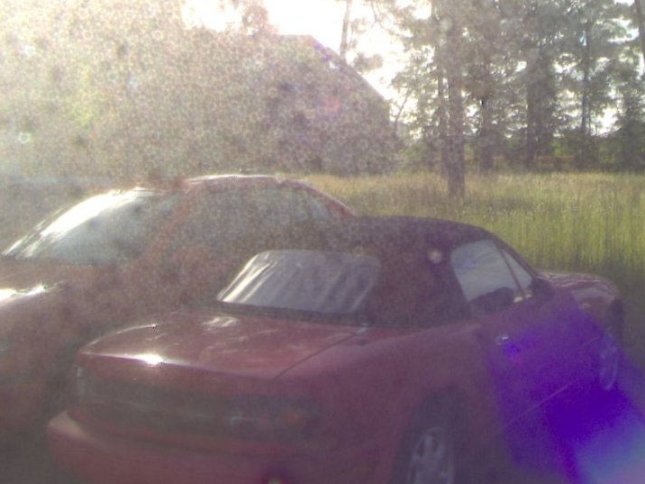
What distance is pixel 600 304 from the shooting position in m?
5.09

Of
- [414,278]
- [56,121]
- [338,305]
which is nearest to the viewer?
[414,278]

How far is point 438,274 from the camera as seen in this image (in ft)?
13.2

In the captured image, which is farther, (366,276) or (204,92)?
(204,92)

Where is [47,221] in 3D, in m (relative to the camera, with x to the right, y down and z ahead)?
(-1.94, -0.15, 6.50)

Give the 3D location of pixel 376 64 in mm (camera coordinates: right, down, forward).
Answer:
(3699, -11746, 60217)

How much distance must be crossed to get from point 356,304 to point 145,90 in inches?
460

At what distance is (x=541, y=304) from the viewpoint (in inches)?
176

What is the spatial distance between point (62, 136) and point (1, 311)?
81.1ft

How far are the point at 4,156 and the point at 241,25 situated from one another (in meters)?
58.3

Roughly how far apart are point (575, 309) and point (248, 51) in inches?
464

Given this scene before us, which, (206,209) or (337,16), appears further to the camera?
(337,16)

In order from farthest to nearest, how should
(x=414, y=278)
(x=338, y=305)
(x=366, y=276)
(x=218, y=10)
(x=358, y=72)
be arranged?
(x=358, y=72) > (x=218, y=10) > (x=338, y=305) > (x=366, y=276) > (x=414, y=278)

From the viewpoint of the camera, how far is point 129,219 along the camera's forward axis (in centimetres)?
714

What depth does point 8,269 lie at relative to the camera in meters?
5.51

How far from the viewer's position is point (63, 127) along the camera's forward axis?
28449mm

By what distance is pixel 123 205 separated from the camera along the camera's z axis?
631 cm

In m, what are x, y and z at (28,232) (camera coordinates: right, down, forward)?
(-2.05, -0.07, 6.45)

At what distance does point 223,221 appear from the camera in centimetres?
663

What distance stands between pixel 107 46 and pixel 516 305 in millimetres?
10688

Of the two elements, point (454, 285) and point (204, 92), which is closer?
point (454, 285)

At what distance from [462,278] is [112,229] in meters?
3.89

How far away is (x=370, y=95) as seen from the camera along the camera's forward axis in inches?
2278
